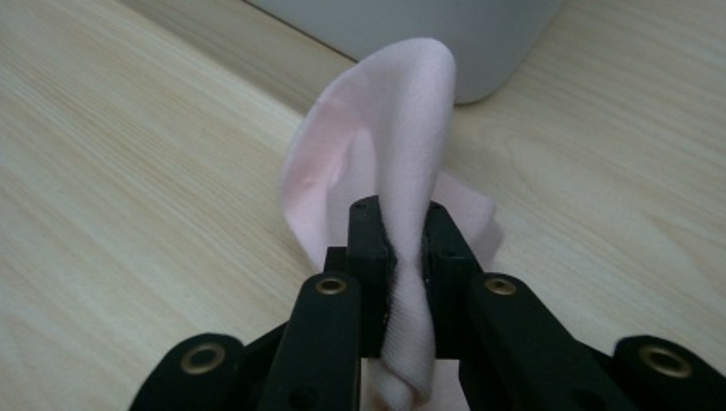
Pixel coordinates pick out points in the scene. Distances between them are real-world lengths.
Measured point to point, pixel x=21, y=29 and pixel x=468, y=93 are 25.6 centimeters apart.
The distance between the camera and pixel x=714, y=211 comes out to 16.5 centimeters.
Pixel x=21, y=389 sits 14.4 centimeters from the camera.
The camera is separated from pixel x=468, y=93 by 17.8 centimeters.
The depth of pixel x=384, y=319 is 8.2 centimeters.
The distance of pixel x=714, y=211 from pixel x=618, y=291 is about 6.2 centimeters.
